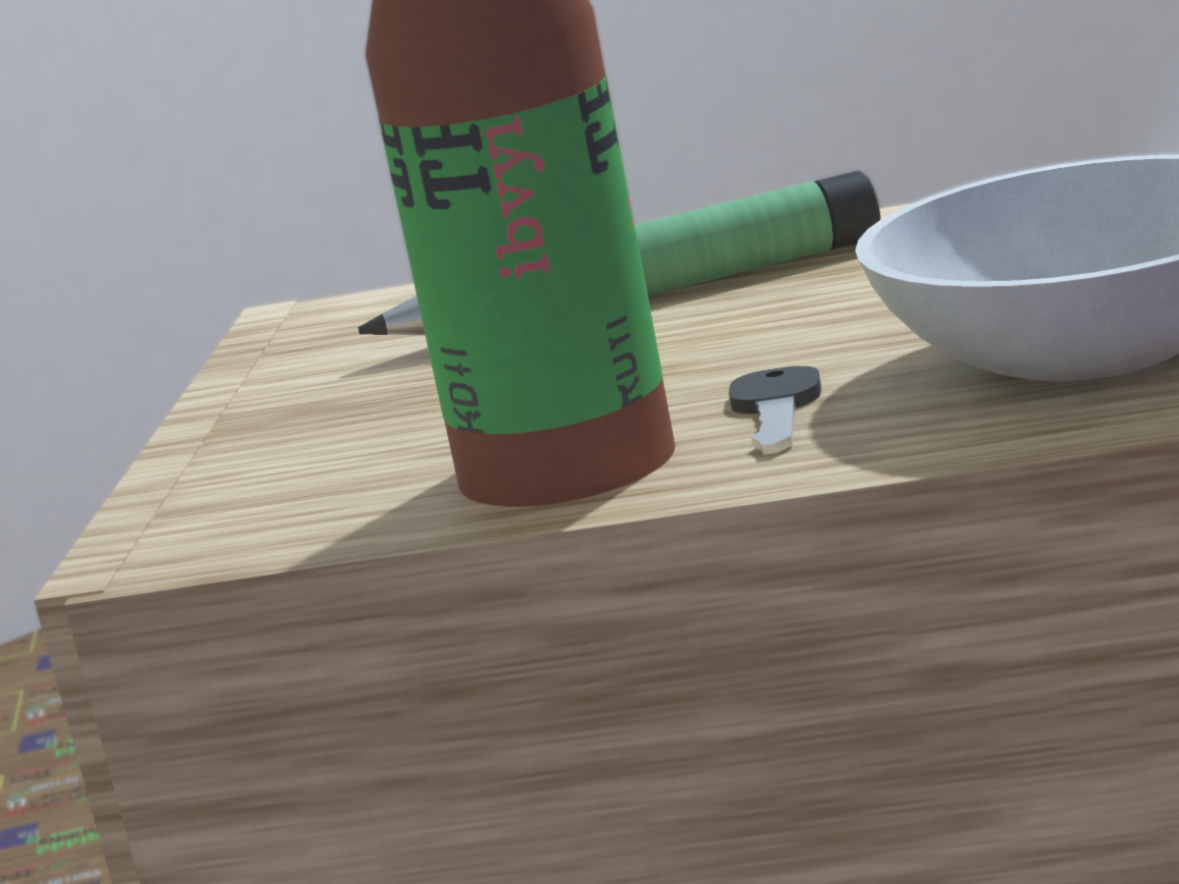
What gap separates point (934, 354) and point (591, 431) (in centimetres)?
8.6

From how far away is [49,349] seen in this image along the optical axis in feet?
12.887

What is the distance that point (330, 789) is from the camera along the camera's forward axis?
19.71 inches

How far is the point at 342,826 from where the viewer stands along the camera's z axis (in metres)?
0.503

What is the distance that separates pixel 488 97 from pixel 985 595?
0.129 metres

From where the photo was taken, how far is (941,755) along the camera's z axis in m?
0.488

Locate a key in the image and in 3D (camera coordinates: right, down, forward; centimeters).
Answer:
(774, 402), at (3.7, -0.8, 51.9)

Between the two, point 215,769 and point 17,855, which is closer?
point 215,769

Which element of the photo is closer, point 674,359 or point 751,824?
point 751,824

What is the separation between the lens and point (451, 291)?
0.485 m

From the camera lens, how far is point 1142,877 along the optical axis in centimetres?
49.3

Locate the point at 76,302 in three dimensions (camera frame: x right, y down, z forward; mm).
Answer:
(-781, -213, 3942)

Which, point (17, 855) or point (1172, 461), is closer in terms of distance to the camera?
point (1172, 461)

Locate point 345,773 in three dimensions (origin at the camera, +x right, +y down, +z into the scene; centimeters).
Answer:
(-4.7, 6.4, 49.9)

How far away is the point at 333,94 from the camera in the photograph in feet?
13.622

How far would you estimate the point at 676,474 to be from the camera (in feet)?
1.629

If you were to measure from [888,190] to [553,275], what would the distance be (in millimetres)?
4470

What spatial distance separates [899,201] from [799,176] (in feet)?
0.846
